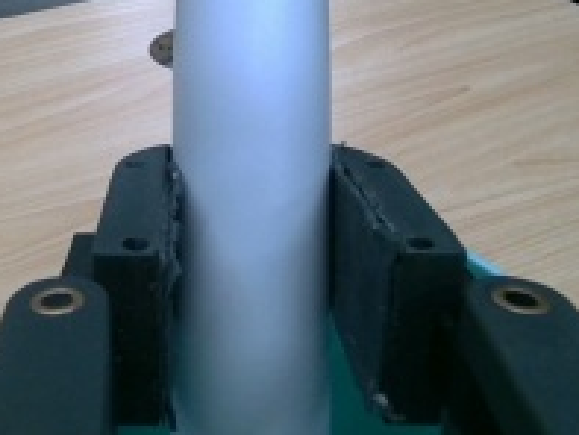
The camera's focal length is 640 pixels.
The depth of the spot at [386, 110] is 0.319 meters.
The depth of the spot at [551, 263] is 0.258 meters.
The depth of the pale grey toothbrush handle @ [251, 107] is 0.084 meters.
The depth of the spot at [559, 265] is 0.256 meters.
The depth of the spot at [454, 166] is 0.293 meters.
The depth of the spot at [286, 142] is 0.085 meters.
